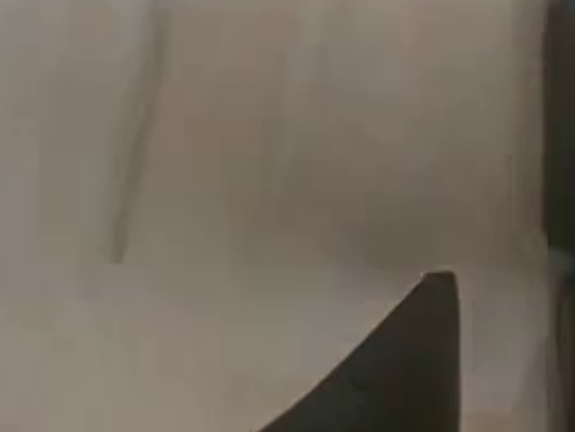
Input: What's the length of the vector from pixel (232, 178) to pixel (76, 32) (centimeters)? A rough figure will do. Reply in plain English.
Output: The 3D distance between pixel (232, 178) and pixel (76, 32) comes to 3 cm.
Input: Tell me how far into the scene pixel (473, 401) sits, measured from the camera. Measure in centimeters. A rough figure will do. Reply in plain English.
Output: Pixel (473, 401) appears at a camera distance of 12 cm.
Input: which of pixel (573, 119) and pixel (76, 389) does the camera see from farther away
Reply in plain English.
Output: Of pixel (573, 119) and pixel (76, 389), the more distant from the viewpoint is pixel (76, 389).
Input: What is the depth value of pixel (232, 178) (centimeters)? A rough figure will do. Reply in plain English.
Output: The distance between the lens and pixel (232, 178) is 10 cm.
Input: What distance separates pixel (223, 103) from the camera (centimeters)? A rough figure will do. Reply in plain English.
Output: From the look of it, pixel (223, 103) is 10 cm from the camera.
